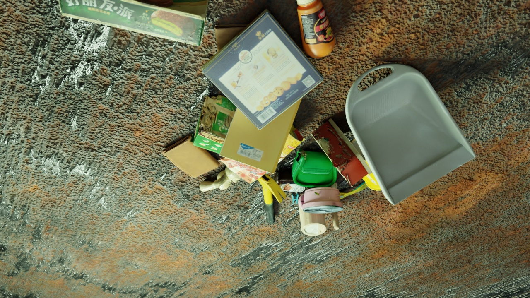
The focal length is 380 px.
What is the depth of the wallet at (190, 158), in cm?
106.0
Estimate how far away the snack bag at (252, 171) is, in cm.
99.0
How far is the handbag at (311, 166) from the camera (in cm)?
106.6
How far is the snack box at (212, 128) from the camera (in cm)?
92.8
